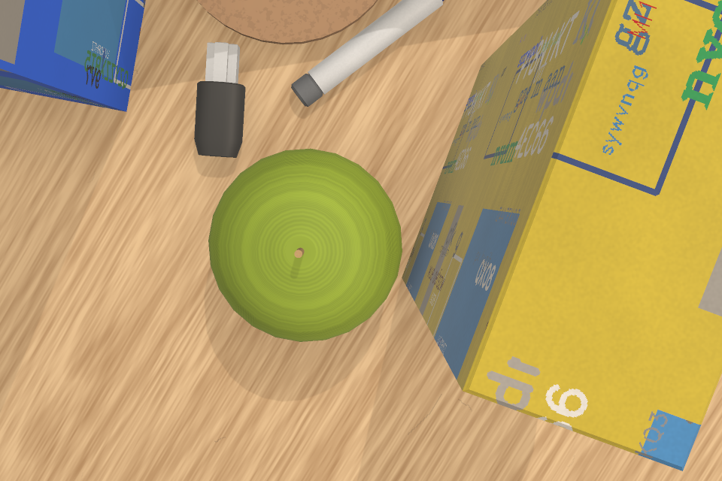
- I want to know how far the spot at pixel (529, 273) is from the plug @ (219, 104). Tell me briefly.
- About 7.9 inches, straight-line.
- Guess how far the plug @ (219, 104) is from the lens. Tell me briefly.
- About 12.5 inches from the camera.
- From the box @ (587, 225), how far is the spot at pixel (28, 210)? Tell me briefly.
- My estimate is 10.1 inches.
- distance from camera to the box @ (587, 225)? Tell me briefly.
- Maybe 5.7 inches.
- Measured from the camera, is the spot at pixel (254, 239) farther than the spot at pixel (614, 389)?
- Yes
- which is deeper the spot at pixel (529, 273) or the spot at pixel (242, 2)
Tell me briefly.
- The spot at pixel (242, 2).
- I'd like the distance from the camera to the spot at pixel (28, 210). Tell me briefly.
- I'd say 13.1 inches.
